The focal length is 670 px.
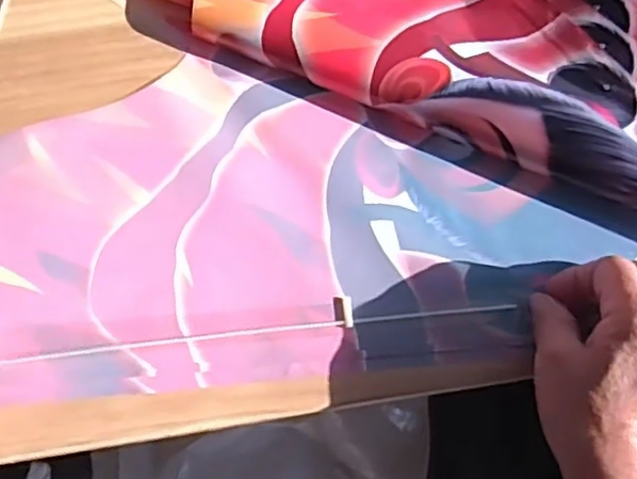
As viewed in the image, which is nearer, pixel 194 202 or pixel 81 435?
pixel 81 435

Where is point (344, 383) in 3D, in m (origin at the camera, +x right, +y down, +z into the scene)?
(0.014, 0.076, 0.374)

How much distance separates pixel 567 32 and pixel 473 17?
0.059 meters

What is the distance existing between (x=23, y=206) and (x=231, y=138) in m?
0.130

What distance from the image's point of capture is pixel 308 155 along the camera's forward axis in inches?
16.37

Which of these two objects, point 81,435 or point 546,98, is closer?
point 81,435

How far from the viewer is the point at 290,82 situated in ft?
1.408

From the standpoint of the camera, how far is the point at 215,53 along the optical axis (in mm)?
435

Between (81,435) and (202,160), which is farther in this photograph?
(202,160)

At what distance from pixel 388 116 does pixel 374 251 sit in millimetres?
90

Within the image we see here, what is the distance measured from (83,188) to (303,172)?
0.434ft

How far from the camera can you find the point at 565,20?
42.4 cm

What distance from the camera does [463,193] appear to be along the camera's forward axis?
1.359 feet

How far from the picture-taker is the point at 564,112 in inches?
15.83

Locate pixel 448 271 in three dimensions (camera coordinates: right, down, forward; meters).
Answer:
(0.075, 0.017, 0.397)

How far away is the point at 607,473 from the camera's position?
0.309 metres

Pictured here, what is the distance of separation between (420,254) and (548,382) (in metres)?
0.100

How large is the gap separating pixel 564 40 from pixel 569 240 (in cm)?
12.9

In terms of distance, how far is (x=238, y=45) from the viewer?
42.6cm

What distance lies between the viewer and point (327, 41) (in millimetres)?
413

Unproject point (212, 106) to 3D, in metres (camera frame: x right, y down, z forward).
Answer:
(-0.068, -0.086, 0.423)
